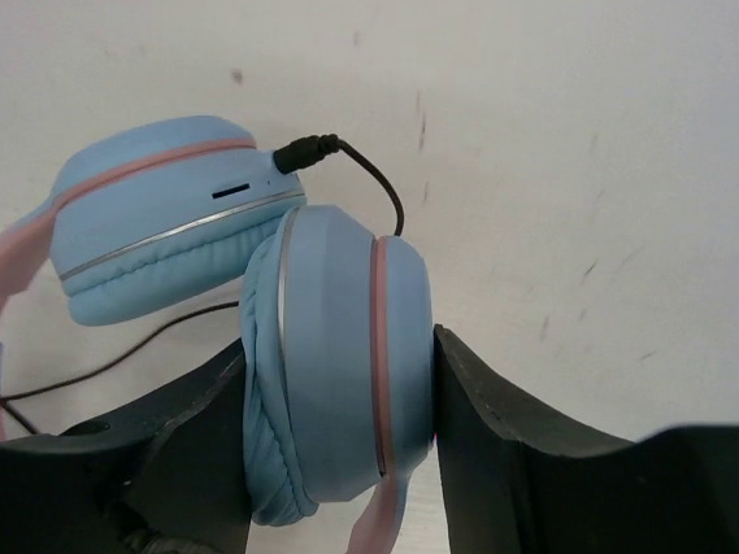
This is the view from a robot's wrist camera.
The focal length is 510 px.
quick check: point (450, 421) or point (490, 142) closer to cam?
Of the two, point (450, 421) and point (490, 142), the one nearest the camera is point (450, 421).

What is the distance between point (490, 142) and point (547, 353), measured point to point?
A straight line from point (490, 142) to point (547, 353) would be 13 cm long.

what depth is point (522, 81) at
In camera coordinates, point (522, 81) has a depth of 30 cm.

